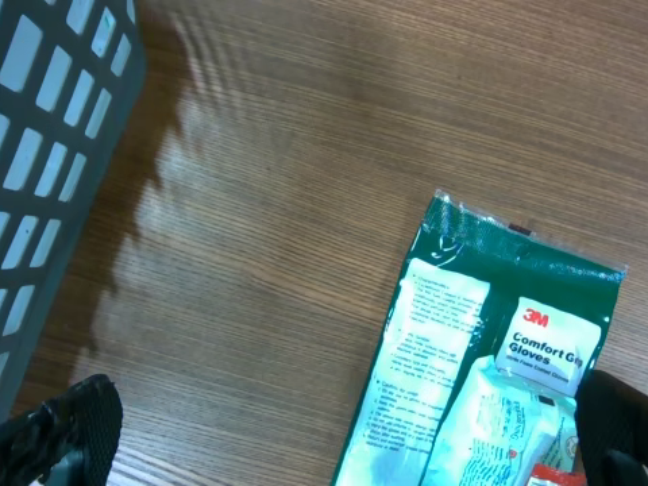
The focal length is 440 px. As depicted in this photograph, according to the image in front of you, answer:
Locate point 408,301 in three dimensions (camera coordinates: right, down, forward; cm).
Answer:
(5.2, 3.6, 26.9)

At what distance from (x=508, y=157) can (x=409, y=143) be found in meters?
0.067

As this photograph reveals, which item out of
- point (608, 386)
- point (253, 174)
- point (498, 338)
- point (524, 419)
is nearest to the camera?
point (608, 386)

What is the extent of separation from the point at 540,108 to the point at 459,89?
5.7cm

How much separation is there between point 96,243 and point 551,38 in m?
0.333

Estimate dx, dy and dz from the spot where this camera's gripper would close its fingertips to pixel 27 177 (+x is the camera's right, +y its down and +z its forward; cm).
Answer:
(-13.6, -6.3, 10.5)

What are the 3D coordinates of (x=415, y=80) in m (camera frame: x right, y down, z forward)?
(0.061, -0.109, 0.291)

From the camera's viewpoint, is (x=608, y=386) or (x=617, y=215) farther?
(x=617, y=215)

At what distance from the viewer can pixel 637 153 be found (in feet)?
0.932

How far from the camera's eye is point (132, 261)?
0.941ft

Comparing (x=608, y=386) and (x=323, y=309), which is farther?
(x=323, y=309)

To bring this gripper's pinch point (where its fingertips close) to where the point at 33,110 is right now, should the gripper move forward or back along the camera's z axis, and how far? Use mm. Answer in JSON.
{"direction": "forward", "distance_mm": 93}

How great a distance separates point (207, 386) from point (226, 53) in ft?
0.714

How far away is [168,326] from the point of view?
28.4 cm

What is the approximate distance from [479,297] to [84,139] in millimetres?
241

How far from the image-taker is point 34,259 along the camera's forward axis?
0.232 meters

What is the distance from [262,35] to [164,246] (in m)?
0.154

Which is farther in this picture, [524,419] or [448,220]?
[448,220]

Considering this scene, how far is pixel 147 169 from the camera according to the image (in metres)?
0.291

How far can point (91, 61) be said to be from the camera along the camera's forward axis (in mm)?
217

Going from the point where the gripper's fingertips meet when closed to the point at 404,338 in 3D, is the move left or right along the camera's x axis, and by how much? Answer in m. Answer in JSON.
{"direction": "right", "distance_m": 0.044}

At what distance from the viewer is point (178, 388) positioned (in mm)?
281

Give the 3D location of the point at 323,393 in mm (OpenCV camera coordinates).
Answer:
(0, 96, 278)

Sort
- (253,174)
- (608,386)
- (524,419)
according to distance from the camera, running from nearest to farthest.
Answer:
(608,386), (524,419), (253,174)

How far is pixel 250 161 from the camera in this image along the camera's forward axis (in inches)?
11.40

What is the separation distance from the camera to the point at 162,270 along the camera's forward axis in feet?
0.939

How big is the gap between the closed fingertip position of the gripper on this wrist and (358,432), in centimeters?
18.5
